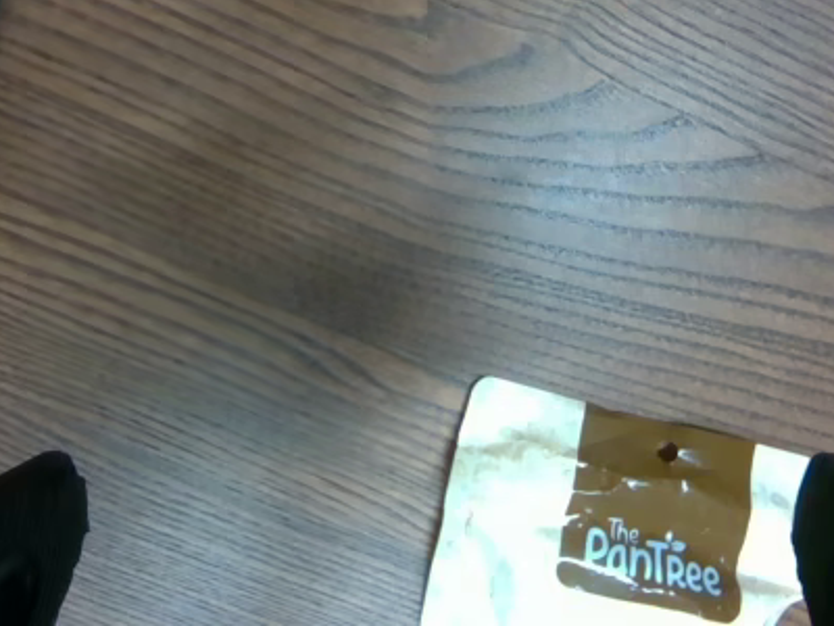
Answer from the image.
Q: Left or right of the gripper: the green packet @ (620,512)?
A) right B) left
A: A
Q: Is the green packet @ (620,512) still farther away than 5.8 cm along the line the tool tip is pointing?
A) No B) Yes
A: B
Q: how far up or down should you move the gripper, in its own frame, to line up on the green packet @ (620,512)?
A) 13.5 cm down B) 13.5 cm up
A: A
